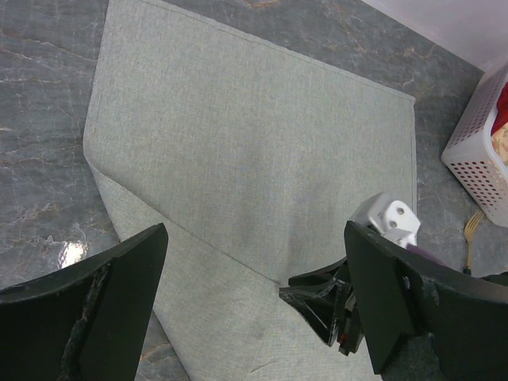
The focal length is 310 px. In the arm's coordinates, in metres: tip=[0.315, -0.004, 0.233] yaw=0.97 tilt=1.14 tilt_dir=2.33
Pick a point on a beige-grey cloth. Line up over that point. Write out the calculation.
Beige-grey cloth: at (225, 136)
Where the gripper would land: (177, 247)
Error right in the image ≈ 0.052 m
Error up in the image ≈ 0.138 m
Image right, in the arm's axes = (cos(yaw), sin(yaw)) = (cos(0.97), sin(0.97)) = (0.565, 0.825)
Image up, in the arm's axes = (-sin(yaw), cos(yaw)) = (-0.825, 0.565)
Move = error right × image right + error up × image up = 0.052 × (0.565, 0.825) + 0.138 × (-0.825, 0.565) = (-0.084, 0.121) m
Goal = tip + move = (0.315, -0.004) + (-0.084, 0.121) = (0.231, 0.117) m
Length of the move = √((-0.084)² + 0.121²) = 0.147 m
Lined up already (within 0.02 m)? 0.147 ≥ 0.02, so no
